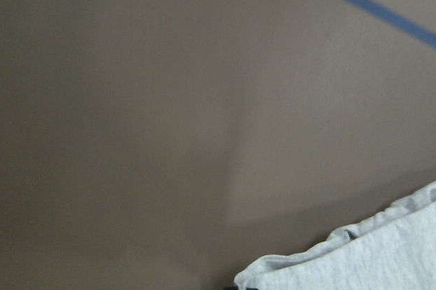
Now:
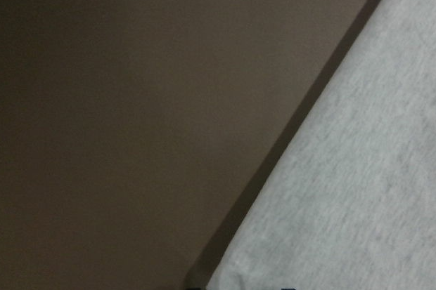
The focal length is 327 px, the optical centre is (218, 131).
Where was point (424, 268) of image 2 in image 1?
out of view
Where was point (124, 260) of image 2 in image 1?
out of view
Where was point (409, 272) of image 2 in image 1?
out of view
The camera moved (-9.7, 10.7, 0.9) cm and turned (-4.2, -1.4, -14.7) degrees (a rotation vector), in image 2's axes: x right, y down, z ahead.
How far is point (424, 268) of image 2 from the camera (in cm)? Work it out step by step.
Match in image 1: out of view, so can't triangulate
Depth by eye ≈ 18.6 cm
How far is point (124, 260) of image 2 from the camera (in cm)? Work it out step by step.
Match in image 1: out of view, so can't triangulate
Depth by eye ≈ 15.5 cm
